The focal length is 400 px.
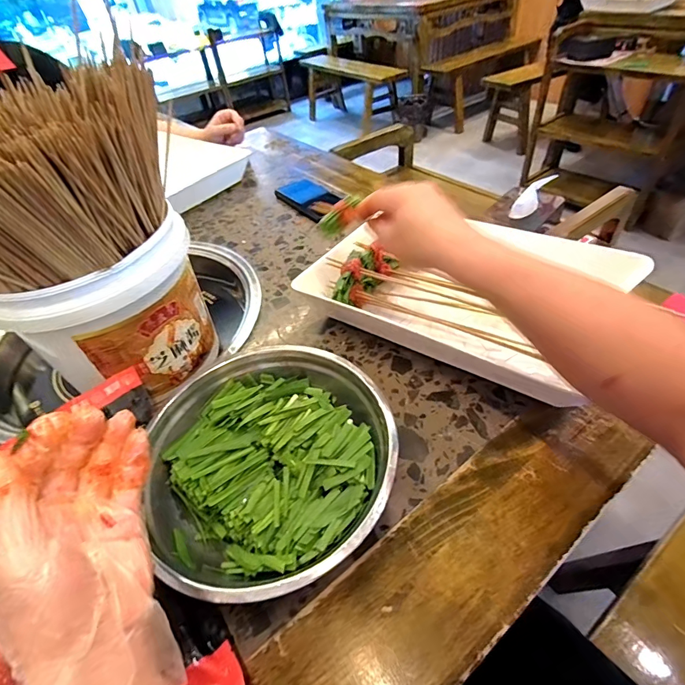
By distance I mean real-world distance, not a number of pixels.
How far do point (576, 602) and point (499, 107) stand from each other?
249.1cm

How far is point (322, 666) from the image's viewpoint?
10.42 inches

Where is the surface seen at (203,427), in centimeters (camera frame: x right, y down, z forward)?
(-13.1, 8.0, 37.2)

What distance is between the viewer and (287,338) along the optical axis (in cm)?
49.1

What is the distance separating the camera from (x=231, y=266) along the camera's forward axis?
60.7 cm

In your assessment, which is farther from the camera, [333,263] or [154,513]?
[333,263]

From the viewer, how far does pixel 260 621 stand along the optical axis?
0.938 ft

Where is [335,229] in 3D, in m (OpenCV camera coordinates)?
(-0.007, -0.115, 0.400)

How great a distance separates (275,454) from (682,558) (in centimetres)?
58.7

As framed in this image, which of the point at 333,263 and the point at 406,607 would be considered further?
the point at 333,263

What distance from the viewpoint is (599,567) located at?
2.417ft

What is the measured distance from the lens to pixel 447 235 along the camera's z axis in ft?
1.02

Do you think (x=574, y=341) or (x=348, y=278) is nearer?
(x=574, y=341)

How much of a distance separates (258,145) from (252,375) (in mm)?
740

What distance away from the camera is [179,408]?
0.37 meters

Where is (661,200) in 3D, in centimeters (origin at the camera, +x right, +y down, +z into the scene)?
(133.3, -59.6, 165.6)

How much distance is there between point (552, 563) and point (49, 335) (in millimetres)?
476

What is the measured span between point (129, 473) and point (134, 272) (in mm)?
200

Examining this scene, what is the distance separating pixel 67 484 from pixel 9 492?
0.07 m

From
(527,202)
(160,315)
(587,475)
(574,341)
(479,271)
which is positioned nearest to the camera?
(574,341)

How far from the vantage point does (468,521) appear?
321mm

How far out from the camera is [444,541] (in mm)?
312

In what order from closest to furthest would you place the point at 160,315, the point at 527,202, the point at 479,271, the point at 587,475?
the point at 479,271 → the point at 587,475 → the point at 160,315 → the point at 527,202
